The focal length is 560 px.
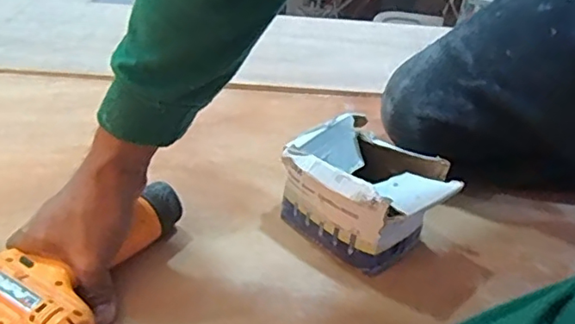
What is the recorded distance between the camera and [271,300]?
1.714ft

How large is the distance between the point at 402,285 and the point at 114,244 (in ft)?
0.90

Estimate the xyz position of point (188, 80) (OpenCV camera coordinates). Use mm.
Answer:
(-70, -58, 401)

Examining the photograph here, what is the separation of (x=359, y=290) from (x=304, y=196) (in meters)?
0.10

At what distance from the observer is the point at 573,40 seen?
0.54 meters

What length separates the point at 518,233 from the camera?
0.61 meters

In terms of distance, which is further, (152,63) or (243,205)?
(243,205)

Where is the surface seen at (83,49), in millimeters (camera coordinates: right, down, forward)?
(-318, -175, 875)

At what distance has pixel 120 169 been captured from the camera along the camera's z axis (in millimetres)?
447

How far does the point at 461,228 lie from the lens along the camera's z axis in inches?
24.15

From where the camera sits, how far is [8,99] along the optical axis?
29.87 inches

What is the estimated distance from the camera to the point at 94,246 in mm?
460

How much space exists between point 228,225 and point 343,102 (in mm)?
295

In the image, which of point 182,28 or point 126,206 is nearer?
point 182,28

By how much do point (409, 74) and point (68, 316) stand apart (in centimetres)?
41.9

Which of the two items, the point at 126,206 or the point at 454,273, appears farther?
the point at 454,273

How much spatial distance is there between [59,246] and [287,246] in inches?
8.65

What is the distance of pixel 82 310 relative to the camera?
44.7 centimetres

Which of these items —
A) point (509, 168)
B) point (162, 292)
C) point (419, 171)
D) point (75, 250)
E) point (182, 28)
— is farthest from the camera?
point (509, 168)

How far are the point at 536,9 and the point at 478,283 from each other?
278 millimetres

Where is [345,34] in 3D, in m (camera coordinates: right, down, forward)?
(0.097, -0.212, 0.937)

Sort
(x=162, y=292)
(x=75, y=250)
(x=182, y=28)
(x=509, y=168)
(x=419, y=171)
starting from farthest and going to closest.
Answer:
(x=509, y=168) > (x=419, y=171) > (x=162, y=292) > (x=75, y=250) > (x=182, y=28)

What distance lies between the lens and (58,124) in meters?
0.72
